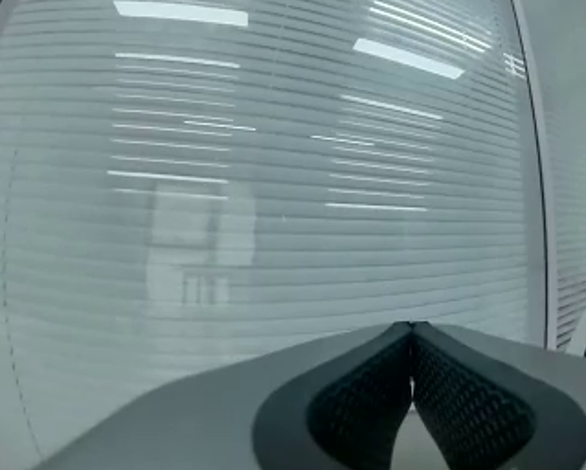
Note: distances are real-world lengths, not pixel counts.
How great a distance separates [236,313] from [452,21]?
0.644m

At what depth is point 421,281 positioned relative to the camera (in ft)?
1.282

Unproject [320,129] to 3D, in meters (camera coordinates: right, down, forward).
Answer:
(0.032, -0.148, 0.381)

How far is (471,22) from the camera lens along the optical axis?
39.5 cm

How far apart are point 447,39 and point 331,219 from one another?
417 millimetres

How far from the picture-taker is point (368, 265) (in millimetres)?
386

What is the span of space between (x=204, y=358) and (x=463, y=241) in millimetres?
414

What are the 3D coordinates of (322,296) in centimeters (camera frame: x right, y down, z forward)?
(3.7, 8.3, 38.3)

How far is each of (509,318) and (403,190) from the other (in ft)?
1.060

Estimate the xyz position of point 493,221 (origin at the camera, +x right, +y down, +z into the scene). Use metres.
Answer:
(0.341, -0.014, 0.399)

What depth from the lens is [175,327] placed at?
372 millimetres

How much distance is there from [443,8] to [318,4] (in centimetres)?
27.0

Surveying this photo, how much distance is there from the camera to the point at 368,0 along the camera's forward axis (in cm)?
38.3

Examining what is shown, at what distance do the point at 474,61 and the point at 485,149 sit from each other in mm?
194

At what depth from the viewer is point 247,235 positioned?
37.7 centimetres

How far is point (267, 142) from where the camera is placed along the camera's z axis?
0.376 m

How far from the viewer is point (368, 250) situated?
0.386 metres

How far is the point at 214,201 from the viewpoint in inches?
14.72
